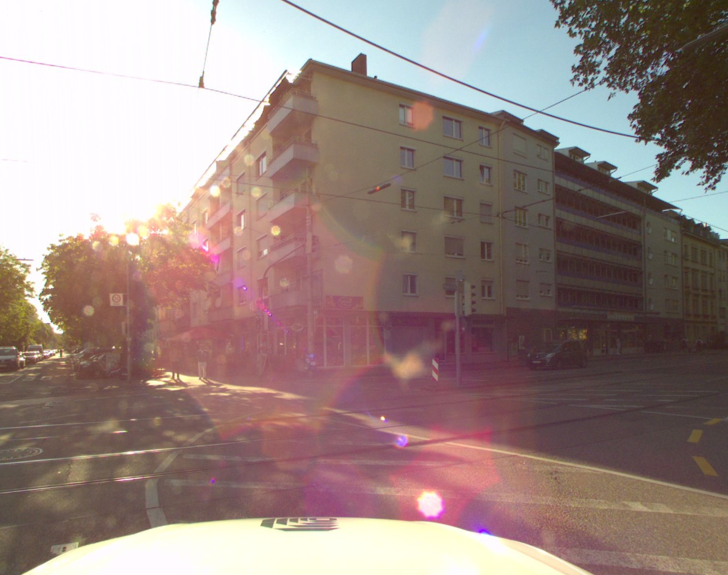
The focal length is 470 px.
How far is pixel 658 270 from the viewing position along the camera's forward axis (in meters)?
57.4

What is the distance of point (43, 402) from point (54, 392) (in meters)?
4.44

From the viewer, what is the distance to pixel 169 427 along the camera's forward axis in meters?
8.55

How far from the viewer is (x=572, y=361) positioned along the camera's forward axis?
95.2 feet

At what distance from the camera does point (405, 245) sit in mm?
31398

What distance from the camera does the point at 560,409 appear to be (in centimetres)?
1136

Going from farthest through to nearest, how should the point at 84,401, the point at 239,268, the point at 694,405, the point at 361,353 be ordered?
the point at 239,268
the point at 361,353
the point at 84,401
the point at 694,405

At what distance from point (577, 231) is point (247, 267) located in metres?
32.9

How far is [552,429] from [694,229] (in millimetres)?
71362

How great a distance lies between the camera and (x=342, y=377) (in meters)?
23.7

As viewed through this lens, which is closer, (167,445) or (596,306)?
(167,445)

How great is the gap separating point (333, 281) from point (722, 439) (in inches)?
830

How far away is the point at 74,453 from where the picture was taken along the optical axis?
20.8ft

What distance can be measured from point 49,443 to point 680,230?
232ft

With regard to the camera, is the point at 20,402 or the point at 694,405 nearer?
the point at 694,405

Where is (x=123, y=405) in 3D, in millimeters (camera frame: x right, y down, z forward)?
(-6935, 3304, 12245)

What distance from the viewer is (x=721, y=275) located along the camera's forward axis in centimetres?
7366

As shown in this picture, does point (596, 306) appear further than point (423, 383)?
Yes

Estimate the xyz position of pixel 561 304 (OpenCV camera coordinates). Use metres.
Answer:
(15.96, 1.61, 41.90)

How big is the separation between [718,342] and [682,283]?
37.7ft

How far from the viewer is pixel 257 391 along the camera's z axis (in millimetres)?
16165

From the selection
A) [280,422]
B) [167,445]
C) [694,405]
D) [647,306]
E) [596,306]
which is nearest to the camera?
[167,445]

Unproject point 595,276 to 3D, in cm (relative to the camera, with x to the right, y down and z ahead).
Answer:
(2057, -68, 4677)
